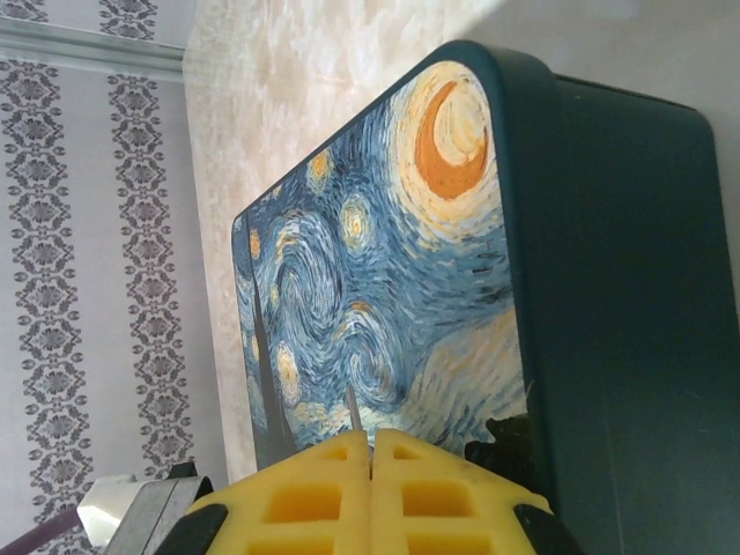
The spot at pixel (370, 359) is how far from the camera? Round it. That's 11 centimeters.
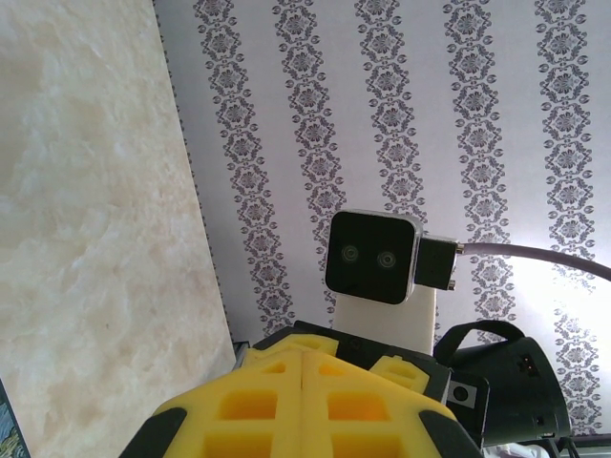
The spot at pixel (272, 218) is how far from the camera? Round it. That's 70 centimeters.
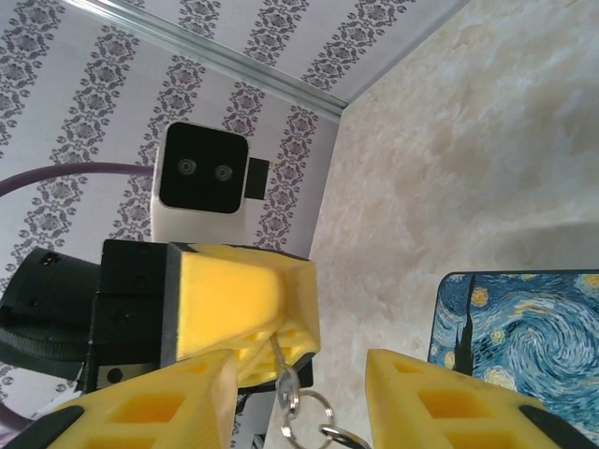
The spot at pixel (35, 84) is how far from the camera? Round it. That's 66 centimeters.
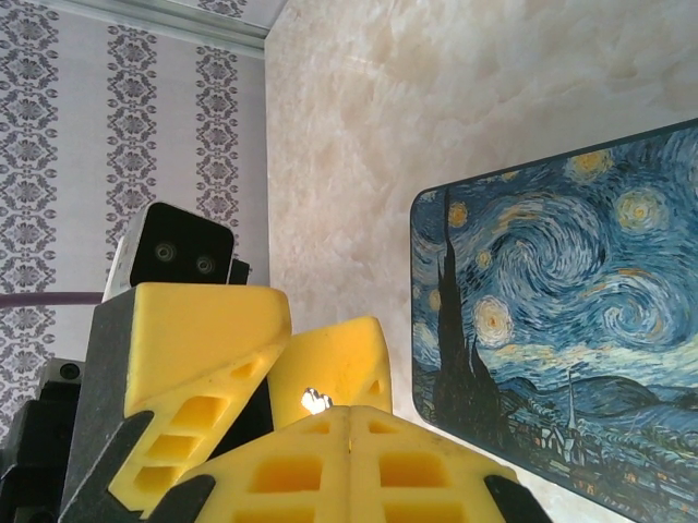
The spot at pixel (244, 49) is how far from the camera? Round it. That's 76 centimeters.
